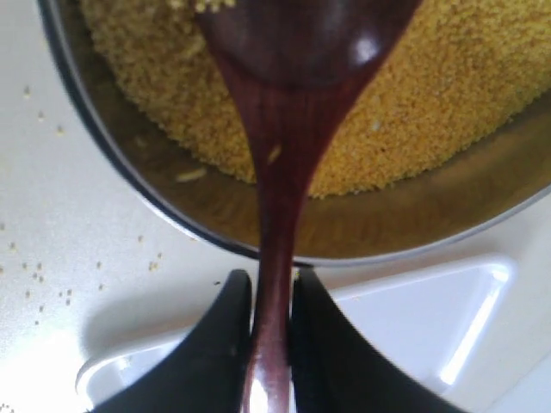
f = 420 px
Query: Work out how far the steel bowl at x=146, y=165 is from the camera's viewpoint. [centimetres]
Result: 9.0
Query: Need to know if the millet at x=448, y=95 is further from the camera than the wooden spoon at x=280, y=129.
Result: yes
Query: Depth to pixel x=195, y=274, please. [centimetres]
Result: 20.4
